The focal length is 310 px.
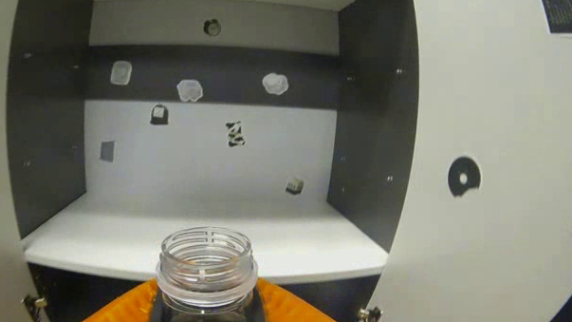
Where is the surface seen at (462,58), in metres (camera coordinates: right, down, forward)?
(0.181, -0.106, 0.246)

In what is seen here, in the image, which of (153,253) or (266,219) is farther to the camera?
(266,219)

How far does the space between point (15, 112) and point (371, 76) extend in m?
0.50

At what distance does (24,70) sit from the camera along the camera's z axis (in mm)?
243

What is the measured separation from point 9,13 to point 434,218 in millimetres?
511

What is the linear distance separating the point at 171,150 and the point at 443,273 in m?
0.48

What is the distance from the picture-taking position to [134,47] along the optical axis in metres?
0.46

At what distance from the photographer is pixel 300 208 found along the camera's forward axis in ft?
1.87

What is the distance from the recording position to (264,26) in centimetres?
51.6

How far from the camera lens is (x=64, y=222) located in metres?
0.35

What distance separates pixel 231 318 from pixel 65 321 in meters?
0.45

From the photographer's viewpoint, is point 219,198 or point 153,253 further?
point 219,198

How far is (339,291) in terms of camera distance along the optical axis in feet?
1.54

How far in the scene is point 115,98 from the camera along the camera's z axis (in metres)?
0.47

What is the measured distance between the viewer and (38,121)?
0.982 ft

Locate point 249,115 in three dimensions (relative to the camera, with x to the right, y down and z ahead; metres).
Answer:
(-0.064, -0.094, 0.544)

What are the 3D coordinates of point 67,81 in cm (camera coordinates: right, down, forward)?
(-34.1, -14.6, 37.6)

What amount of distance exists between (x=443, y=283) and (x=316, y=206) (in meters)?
0.36

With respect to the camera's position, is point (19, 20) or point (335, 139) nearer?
point (19, 20)

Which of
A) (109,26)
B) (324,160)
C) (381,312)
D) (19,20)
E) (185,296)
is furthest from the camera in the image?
(324,160)

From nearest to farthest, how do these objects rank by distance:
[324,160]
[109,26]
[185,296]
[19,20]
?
1. [185,296]
2. [19,20]
3. [109,26]
4. [324,160]

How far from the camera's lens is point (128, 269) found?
0.28 m

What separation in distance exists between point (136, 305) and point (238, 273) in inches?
1.92
